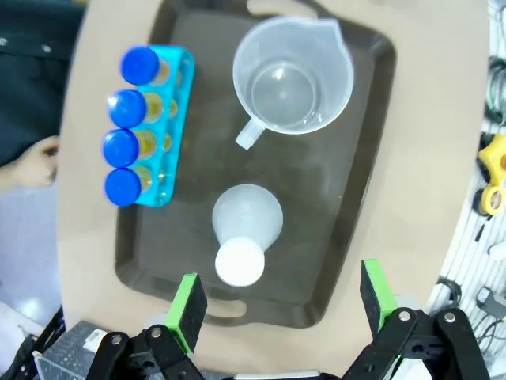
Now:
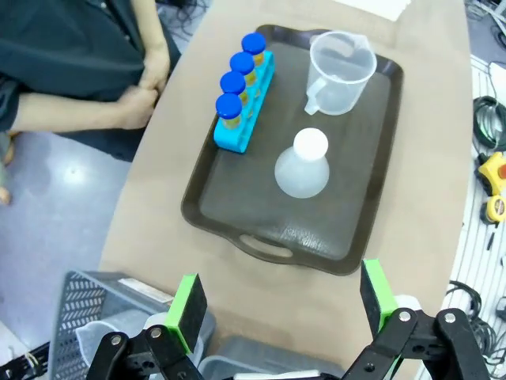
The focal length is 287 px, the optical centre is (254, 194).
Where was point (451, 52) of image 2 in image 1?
[464, 9]
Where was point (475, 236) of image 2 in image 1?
[464, 226]
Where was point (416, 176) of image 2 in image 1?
[400, 203]
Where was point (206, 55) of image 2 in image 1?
[104, 51]
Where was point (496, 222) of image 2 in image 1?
[489, 215]
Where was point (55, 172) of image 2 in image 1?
hidden
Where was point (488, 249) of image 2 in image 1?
[476, 240]
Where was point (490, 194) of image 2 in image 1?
[488, 181]
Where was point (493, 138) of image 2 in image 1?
[499, 111]
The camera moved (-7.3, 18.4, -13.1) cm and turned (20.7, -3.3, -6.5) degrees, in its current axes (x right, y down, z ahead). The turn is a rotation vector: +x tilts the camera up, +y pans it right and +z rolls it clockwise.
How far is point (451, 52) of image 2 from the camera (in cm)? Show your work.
Match in image 1: (464, 9)
Lens distortion: too large to triangulate
Depth by eye ~ 47.2 cm
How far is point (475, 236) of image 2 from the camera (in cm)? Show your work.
Match in image 1: (464, 226)
Lens distortion: too large to triangulate
Depth by eye ~ 53.2 cm
